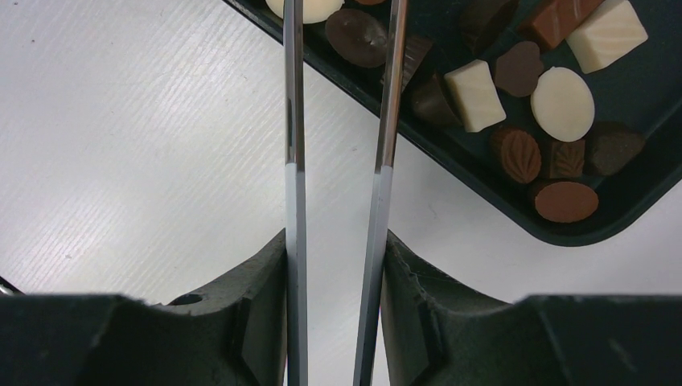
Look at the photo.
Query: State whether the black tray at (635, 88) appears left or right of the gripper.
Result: right
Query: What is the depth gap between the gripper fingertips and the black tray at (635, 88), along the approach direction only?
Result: 8.5cm
